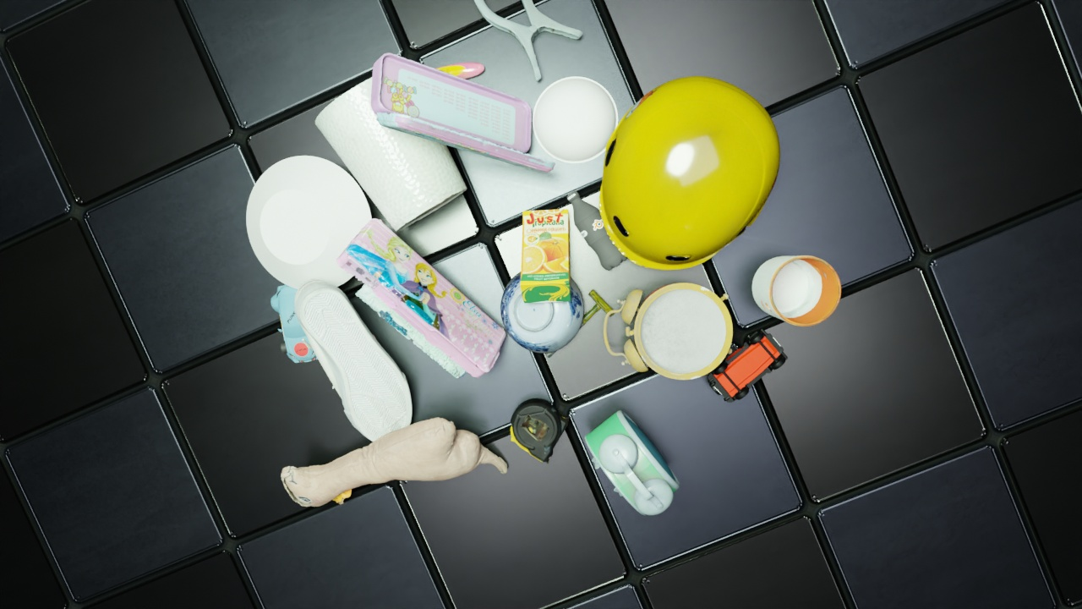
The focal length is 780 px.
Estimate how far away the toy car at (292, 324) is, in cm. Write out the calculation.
Endpoints: (280, 285), (302, 362)
True size ≈ 10.7 cm
Size in the image = √((302 − 280)² + (362 − 285)²) = 80 px
Depth = focal length × true size / size in the image = 780 × 10.7 / 80 = 104.3 cm
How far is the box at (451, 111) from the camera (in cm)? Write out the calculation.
Endpoints: (371, 103), (553, 165)
True size ≈ 22.7 cm
Size in the image = √((553 − 371)² + (165 − 103)²) = 192 px
Depth = focal length × true size / size in the image = 780 × 22.7 / 192 = 92.2 cm
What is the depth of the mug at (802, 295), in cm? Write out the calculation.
Endpoints: (751, 289), (841, 289)
True size ≈ 11.0 cm
Size in the image = 841 − 751 = 90 px
Depth = focal length × true size / size in the image = 780 × 11.0 / 90 = 95.3 cm
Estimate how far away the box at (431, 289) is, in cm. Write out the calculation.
Endpoints: (353, 238), (496, 361)
True size ≈ 23.8 cm
Size in the image = √((496 − 353)² + (361 − 238)²) = 189 px
Depth = focal length × true size / size in the image = 780 × 23.8 / 189 = 98.2 cm
